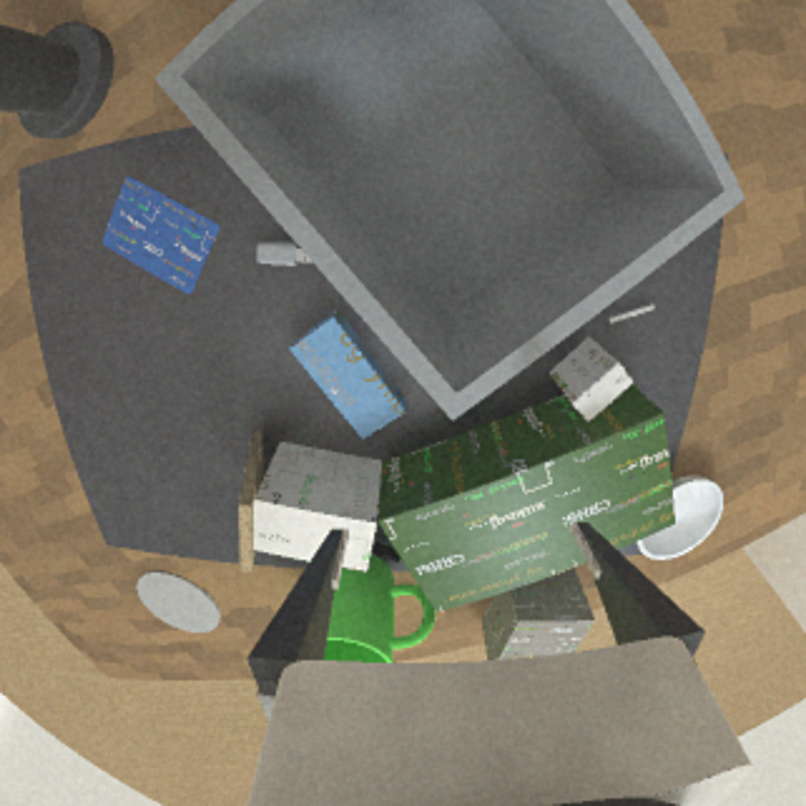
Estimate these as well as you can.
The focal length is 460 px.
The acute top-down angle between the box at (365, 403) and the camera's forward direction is 36°.
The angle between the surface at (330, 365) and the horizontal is 0°.
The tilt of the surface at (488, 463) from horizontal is 90°.
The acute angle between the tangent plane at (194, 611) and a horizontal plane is 0°.
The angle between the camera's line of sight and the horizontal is 65°.
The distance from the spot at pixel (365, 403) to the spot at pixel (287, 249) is 11.1 cm.
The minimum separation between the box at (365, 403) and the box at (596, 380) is 10.3 cm.
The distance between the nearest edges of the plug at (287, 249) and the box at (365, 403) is 3.5 cm.
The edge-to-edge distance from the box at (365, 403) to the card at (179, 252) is 8.2 cm.
